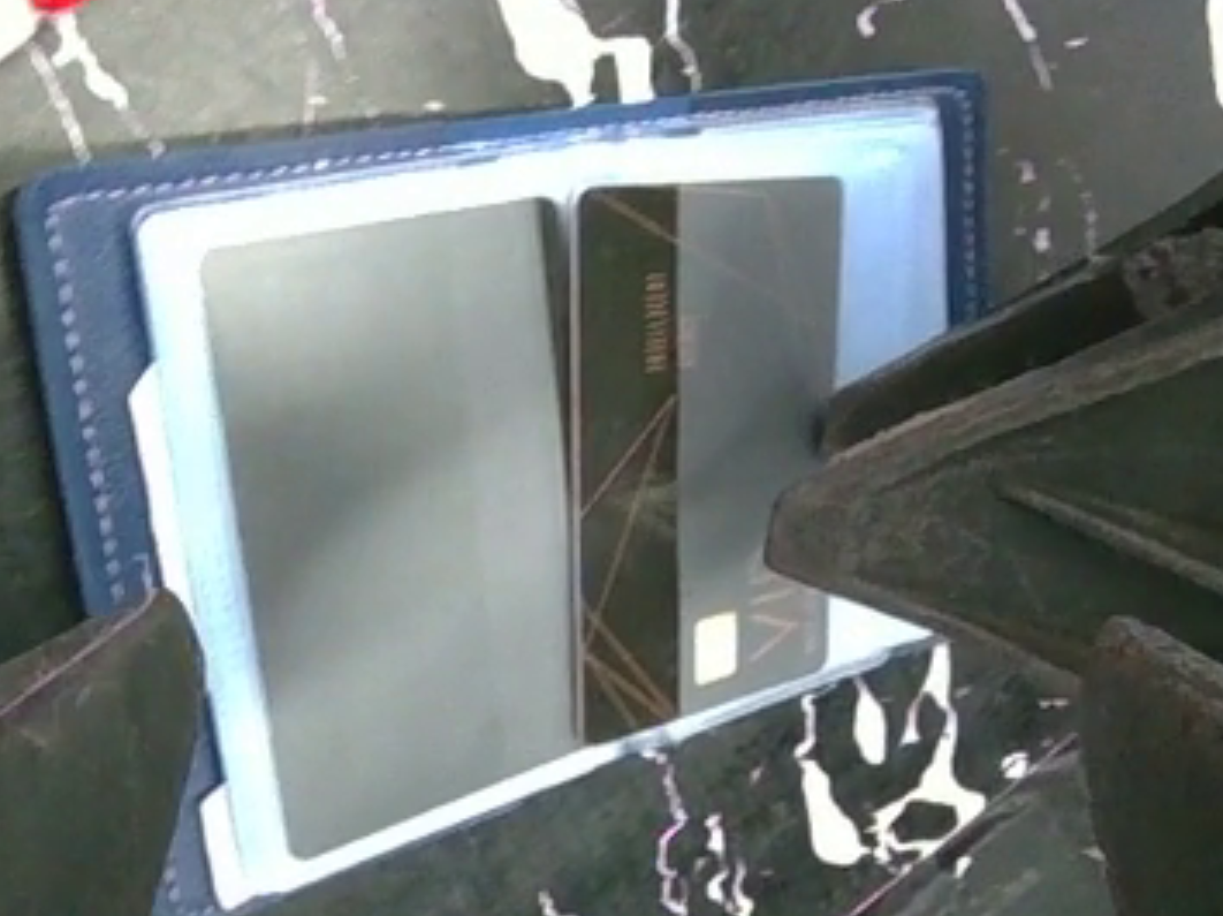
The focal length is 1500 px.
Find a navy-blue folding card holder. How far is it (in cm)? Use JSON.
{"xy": [447, 354], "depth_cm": 20.9}
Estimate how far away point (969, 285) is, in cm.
26.3
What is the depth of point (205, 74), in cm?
19.3
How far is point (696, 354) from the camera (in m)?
0.231
